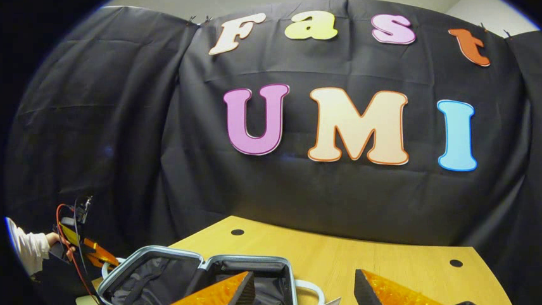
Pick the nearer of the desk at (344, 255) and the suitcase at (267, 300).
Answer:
suitcase
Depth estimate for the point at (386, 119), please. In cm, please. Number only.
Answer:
63.1
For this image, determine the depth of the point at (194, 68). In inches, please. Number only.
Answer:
38.0
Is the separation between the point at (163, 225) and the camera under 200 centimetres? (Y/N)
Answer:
Y
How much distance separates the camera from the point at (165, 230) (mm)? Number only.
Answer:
907
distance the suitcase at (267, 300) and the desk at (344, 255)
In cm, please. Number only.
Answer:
33.7
